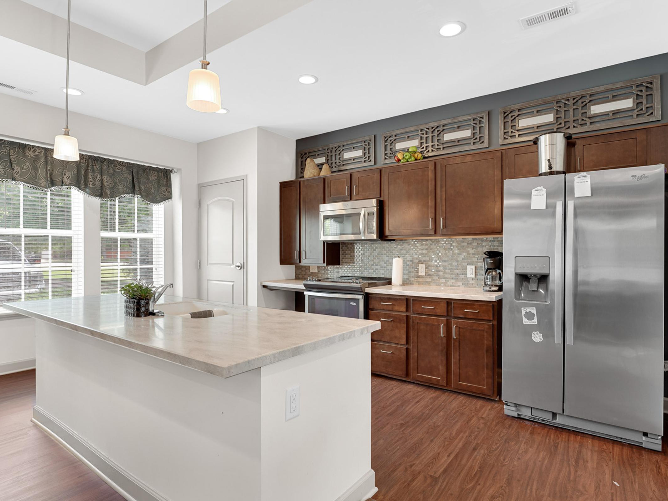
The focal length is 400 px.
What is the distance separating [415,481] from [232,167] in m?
3.95

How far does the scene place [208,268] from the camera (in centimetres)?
517

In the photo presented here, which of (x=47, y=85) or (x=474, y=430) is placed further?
(x=47, y=85)

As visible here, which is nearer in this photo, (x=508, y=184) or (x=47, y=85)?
(x=508, y=184)

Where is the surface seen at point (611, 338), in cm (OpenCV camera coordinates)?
(175, 56, 247)

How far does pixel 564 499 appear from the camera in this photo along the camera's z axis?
75.7 inches

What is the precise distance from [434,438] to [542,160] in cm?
210

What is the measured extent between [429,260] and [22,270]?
160 inches

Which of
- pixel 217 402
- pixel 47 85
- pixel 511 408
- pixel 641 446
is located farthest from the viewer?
pixel 47 85

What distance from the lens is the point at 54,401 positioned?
264 centimetres

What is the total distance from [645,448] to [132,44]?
15.5 ft

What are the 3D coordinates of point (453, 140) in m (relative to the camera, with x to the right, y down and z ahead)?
(1.19, -1.09, 3.93)

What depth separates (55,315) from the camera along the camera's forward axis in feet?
7.48

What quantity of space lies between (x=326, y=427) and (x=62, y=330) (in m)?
1.86

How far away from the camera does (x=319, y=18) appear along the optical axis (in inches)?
97.4

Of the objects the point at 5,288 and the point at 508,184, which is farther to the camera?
the point at 5,288

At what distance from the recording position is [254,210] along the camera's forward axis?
4688 millimetres

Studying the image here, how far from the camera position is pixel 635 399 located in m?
2.40

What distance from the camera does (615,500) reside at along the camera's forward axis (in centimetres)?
191

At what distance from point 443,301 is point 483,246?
0.75 meters

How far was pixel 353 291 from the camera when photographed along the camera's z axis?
154 inches

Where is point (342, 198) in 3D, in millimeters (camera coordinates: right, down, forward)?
(99, -579, 4397)

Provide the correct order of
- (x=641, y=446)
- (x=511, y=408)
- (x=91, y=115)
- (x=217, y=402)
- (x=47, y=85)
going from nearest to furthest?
1. (x=217, y=402)
2. (x=641, y=446)
3. (x=511, y=408)
4. (x=47, y=85)
5. (x=91, y=115)
